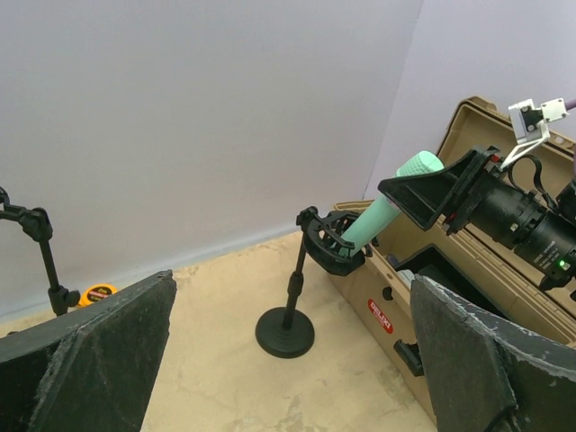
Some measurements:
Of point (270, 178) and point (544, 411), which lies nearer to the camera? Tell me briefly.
Closer: point (544, 411)
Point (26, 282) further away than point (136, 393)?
yes
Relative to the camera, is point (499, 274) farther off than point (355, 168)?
no
